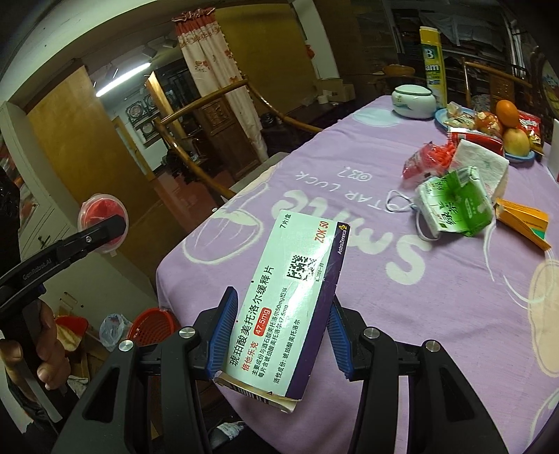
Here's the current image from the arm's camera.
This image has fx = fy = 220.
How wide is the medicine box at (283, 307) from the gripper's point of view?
around 4.3 cm

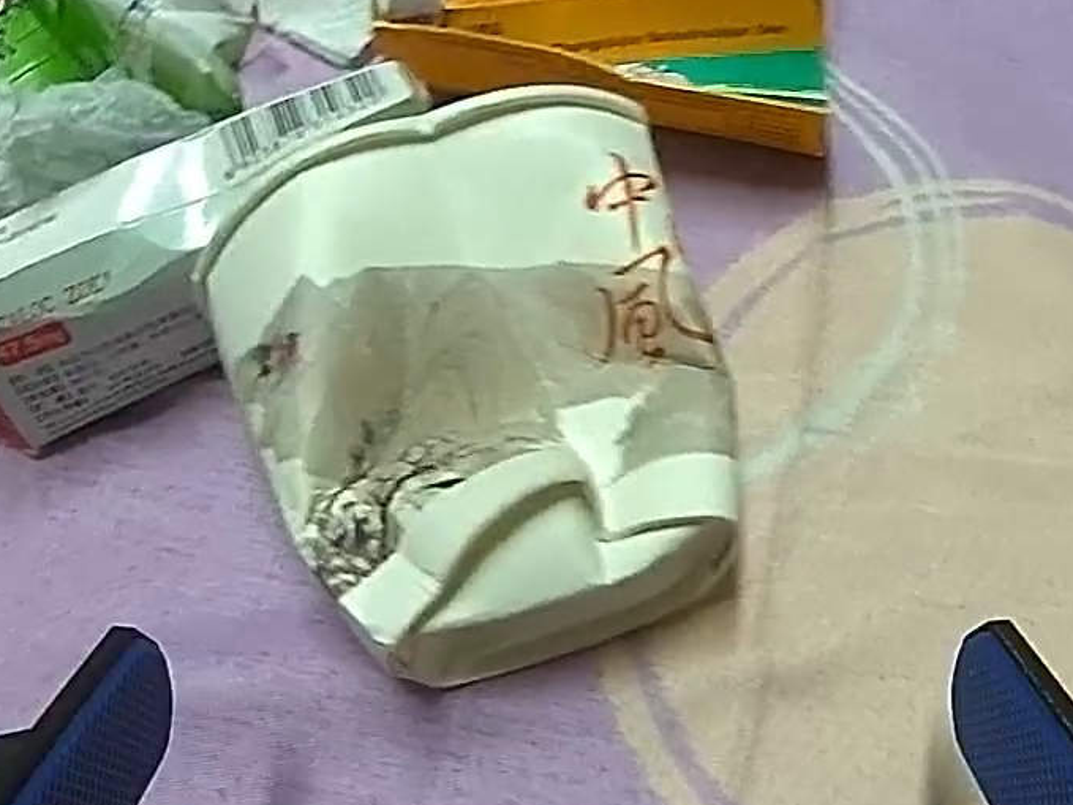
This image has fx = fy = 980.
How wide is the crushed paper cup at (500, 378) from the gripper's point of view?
around 7.5 cm

